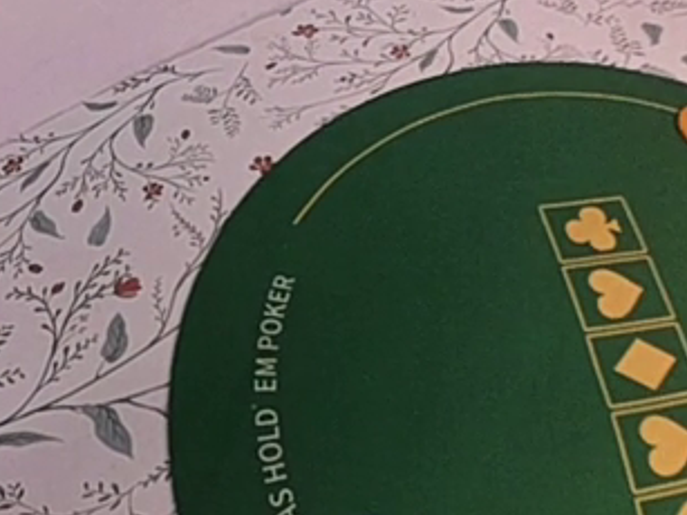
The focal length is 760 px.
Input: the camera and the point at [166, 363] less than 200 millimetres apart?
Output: No
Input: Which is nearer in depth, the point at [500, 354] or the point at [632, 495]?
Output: The point at [632, 495]
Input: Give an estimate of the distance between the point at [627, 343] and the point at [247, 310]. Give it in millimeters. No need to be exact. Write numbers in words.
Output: Two hundred two millimetres
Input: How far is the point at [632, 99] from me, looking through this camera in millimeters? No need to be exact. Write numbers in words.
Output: Five hundred millimetres
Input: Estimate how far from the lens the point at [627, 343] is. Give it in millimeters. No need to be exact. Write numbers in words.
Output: Three hundred eighty millimetres
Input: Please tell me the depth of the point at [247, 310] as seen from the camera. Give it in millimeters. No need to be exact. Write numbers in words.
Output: Four hundred one millimetres
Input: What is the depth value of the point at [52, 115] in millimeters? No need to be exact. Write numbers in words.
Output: Five hundred eight millimetres
